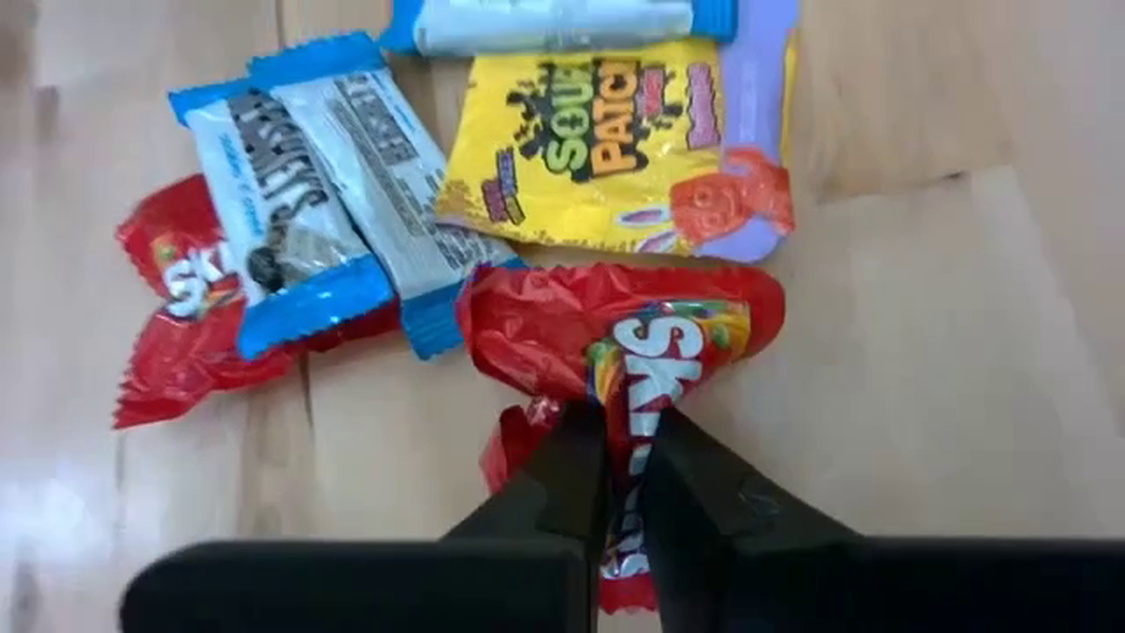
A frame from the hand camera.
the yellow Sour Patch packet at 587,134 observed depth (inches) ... 5.4
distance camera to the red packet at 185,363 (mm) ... 138
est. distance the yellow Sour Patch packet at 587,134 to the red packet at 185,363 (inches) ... 4.4
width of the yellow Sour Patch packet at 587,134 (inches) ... 2.5
